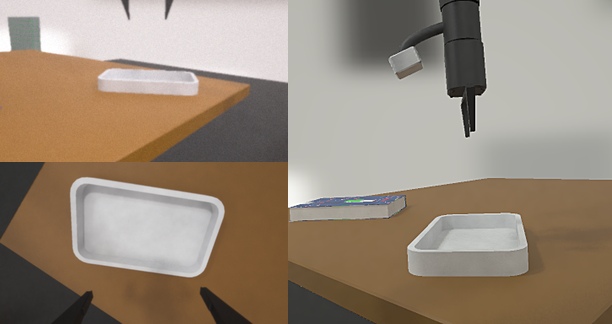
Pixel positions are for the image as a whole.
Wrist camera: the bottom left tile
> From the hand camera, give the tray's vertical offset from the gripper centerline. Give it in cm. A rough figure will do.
1 cm up relative to the gripper axis.
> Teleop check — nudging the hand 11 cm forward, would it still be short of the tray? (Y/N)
Y
